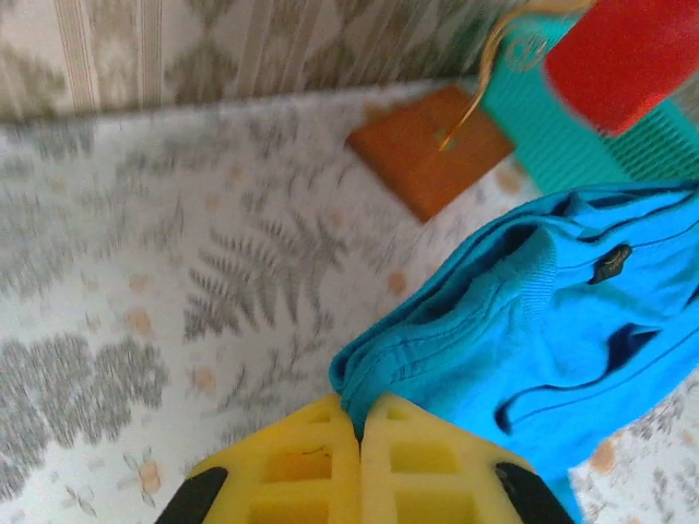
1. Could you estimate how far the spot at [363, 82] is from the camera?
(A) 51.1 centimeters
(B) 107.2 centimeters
(A) 51.1 centimeters
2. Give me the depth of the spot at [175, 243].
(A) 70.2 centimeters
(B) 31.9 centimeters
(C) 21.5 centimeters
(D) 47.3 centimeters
(B) 31.9 centimeters
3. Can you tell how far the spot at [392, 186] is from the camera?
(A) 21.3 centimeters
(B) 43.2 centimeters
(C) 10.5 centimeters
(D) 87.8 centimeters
(B) 43.2 centimeters
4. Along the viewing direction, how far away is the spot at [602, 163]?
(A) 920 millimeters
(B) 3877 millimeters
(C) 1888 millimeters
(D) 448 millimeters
(D) 448 millimeters
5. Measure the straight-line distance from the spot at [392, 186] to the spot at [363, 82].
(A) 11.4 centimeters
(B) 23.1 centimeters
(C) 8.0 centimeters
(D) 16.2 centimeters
(D) 16.2 centimeters
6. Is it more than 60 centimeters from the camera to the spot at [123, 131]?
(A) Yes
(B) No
(B) No
